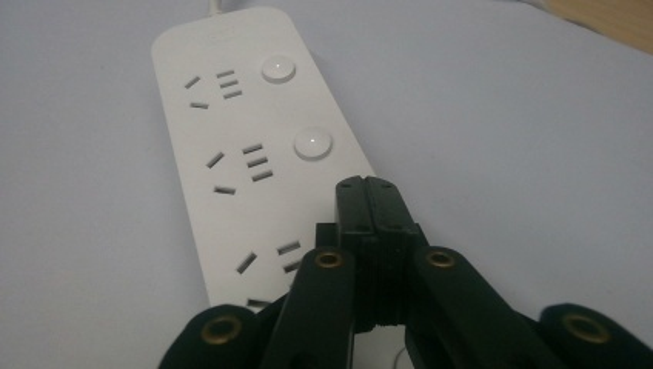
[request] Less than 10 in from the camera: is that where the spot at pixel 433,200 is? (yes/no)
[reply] yes
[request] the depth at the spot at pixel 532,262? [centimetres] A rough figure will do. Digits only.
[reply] 14
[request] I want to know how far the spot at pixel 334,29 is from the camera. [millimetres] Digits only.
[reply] 209
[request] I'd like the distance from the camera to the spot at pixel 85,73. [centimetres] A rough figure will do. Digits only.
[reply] 19
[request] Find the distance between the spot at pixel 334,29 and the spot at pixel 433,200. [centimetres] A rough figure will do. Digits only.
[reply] 13
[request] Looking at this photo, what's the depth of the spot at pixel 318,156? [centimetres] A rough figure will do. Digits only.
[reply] 13
